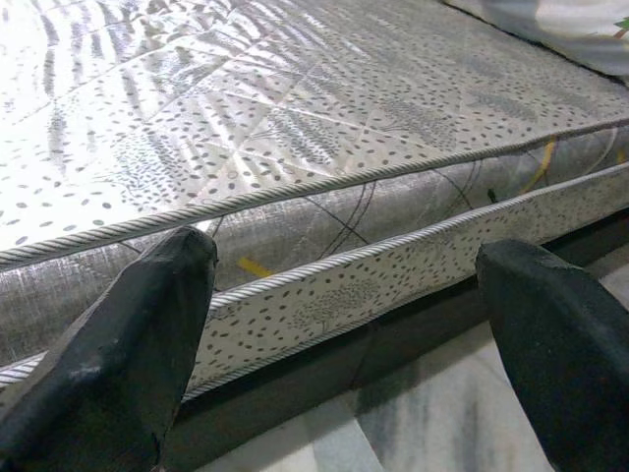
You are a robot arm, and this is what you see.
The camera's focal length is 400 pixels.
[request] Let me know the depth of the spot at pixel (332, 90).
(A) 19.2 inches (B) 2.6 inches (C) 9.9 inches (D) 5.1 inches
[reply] A
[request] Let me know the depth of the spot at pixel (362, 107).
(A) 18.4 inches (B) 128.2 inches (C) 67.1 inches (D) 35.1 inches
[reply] A
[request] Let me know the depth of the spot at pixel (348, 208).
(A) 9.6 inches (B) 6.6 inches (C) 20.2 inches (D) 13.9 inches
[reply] D
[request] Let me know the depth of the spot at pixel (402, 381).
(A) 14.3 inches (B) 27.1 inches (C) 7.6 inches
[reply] B
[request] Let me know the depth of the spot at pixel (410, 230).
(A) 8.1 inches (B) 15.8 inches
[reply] B
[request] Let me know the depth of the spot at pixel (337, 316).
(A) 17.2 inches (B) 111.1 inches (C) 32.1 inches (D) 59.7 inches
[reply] A
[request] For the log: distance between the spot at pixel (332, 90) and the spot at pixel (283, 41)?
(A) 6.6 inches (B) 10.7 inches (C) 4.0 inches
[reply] A
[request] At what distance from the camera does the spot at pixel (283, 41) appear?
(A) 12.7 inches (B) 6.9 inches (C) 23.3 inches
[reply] C
